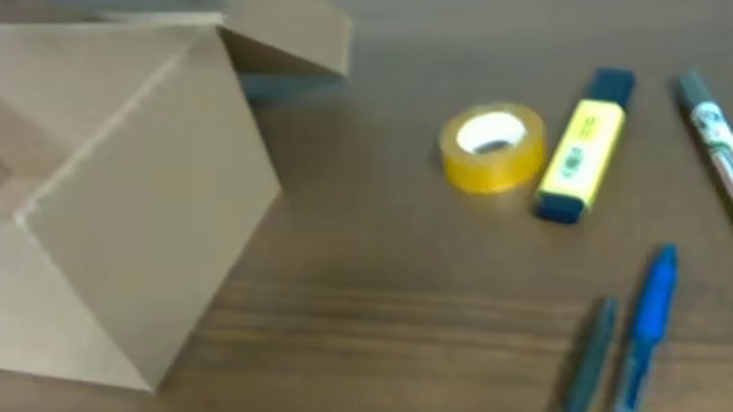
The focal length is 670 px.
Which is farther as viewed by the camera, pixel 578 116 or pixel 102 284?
pixel 578 116

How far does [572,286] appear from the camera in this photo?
290 millimetres

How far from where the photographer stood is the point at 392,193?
366 mm

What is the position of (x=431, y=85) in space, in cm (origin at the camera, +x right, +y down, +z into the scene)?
(4.4, -7.8, 43.9)

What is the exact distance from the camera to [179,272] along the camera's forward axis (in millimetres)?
311

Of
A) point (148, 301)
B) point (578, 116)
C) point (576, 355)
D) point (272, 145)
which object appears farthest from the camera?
point (272, 145)

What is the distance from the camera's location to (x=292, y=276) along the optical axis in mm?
336

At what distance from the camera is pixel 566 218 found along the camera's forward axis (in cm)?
31.4

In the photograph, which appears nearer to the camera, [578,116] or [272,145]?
[578,116]

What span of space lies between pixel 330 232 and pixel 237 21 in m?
0.111

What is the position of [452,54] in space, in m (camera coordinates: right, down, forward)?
(0.060, -0.104, 0.463)

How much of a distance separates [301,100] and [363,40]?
8.0 centimetres

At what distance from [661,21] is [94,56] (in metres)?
0.349

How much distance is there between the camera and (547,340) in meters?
0.272

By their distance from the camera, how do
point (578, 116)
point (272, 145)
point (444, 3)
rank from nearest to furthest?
point (578, 116) < point (272, 145) < point (444, 3)

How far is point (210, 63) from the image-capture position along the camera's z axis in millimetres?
323

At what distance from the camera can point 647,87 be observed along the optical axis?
38.8cm

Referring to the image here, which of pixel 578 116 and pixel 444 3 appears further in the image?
pixel 444 3

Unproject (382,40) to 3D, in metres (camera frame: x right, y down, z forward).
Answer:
(0.013, -0.120, 0.498)

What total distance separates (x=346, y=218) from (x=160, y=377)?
0.117 m

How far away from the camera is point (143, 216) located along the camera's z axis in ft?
0.952

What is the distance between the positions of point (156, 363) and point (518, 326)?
0.512 ft

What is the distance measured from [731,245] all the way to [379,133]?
0.689 ft
